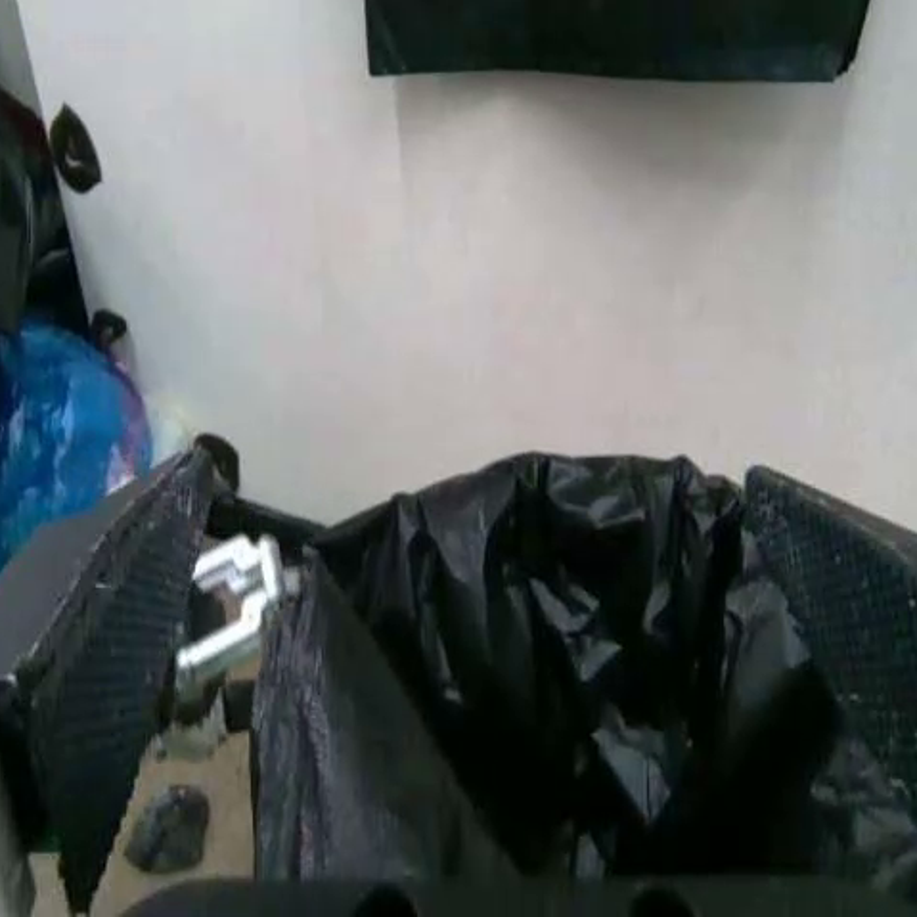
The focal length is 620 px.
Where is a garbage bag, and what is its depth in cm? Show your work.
Location: (625, 37)
Edge pixels: (368, 39), (858, 39)
Apparent size = 858 - 368 = 490 px
Actual size ≈ 29.7 cm
Distance from the camera = focal length * actual size / apparent size = 620 * 29.7 / 490 = 37.6 cm
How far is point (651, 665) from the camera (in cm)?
30.9
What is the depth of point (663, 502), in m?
0.308
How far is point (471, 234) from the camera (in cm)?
50.1
